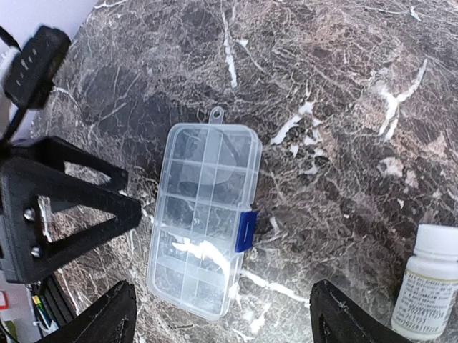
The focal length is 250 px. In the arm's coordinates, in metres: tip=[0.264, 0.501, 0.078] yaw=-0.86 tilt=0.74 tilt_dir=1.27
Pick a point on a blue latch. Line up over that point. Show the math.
Blue latch: at (244, 243)
Going straight down, the gripper lands at: (265, 266)
Gap right in the picture ≈ -0.010 m
Gap up in the picture ≈ 0.016 m
Picture right, in the arm's axes = (cos(yaw), sin(yaw)) = (cos(-0.86), sin(-0.86)) = (0.652, -0.758)
Picture up, in the arm's axes = (-sin(yaw), cos(yaw)) = (0.758, 0.652)
Move = gap right × picture right + gap up × picture up = -0.010 × (0.652, -0.758) + 0.016 × (0.758, 0.652) = (0.006, 0.018) m
Target = tip + move = (0.264, 0.501) + (0.006, 0.018) = (0.270, 0.519) m
Distance to move = √(0.006² + 0.018²) = 0.019 m
Already lined up (within 0.02 m)? 0.019 < 0.02, so yes
